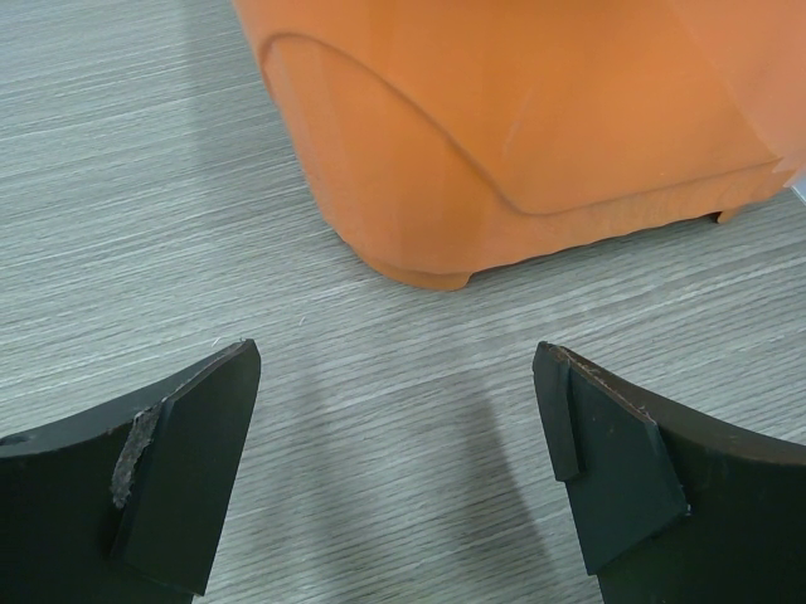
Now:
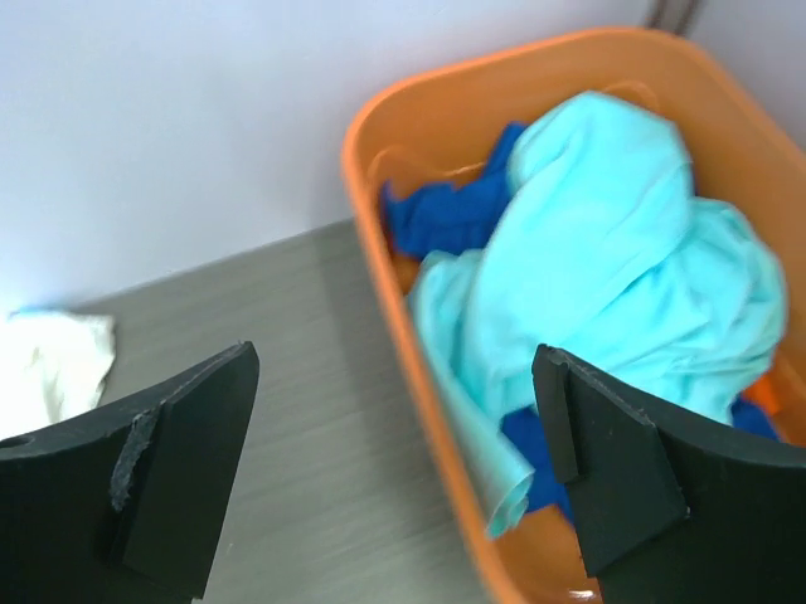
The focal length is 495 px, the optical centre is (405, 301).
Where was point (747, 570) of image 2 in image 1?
on the gripper
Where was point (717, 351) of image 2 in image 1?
out of view
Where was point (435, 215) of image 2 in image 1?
out of view
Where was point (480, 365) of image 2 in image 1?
out of view
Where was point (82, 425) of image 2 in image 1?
on the gripper
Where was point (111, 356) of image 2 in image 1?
out of view
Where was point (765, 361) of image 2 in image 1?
out of view
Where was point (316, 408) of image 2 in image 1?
[134, 94]
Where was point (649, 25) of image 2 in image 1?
out of view
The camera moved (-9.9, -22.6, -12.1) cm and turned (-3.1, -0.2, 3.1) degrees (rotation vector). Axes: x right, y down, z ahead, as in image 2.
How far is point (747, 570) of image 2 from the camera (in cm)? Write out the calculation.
Match in image 1: it moves with the camera, so can't triangulate
Estimated depth: about 6.4 cm
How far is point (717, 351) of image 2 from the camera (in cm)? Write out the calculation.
Match in image 1: out of view, so can't triangulate
Estimated depth: about 32.4 cm
